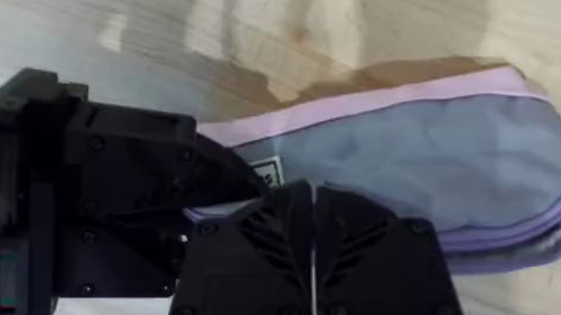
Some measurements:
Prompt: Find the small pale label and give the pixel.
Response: (271, 173)

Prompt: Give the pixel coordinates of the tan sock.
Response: Tan sock not found

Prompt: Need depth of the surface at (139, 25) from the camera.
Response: 10.7 in

